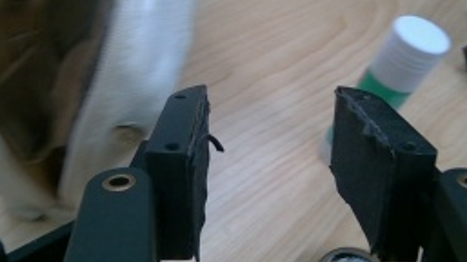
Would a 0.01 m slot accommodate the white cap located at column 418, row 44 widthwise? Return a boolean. False
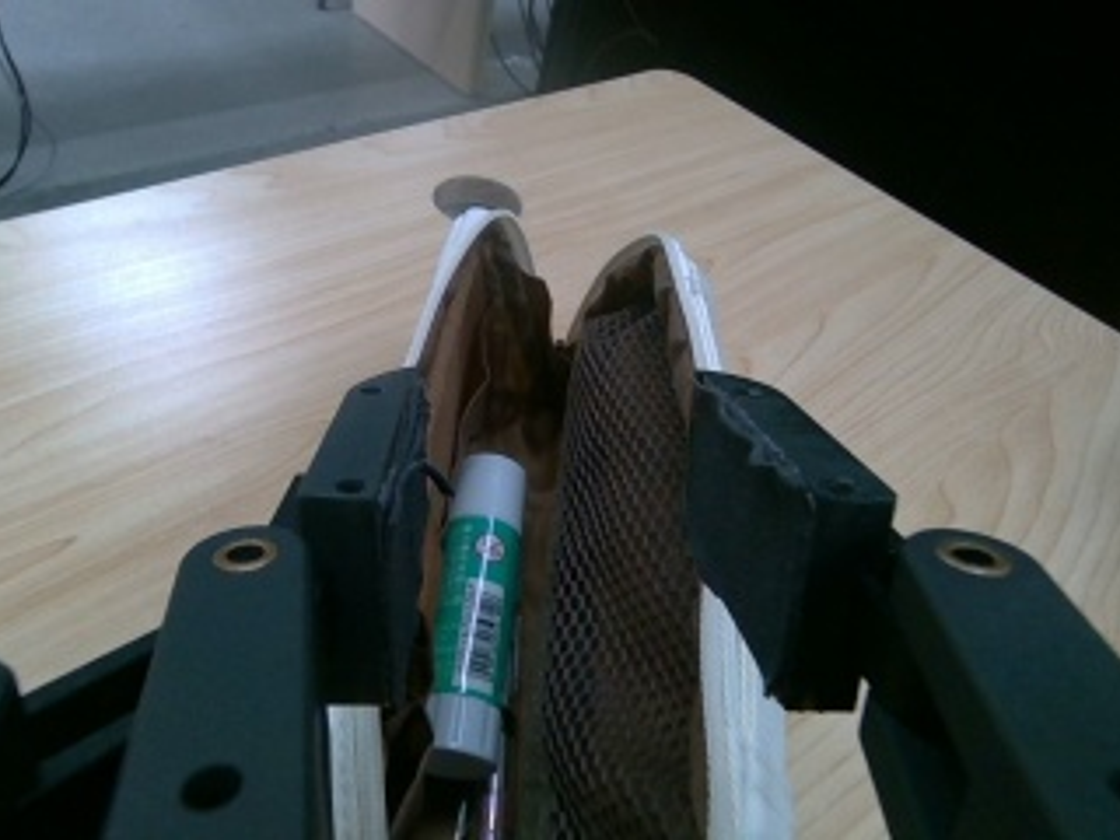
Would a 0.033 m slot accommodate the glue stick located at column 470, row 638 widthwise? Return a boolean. True
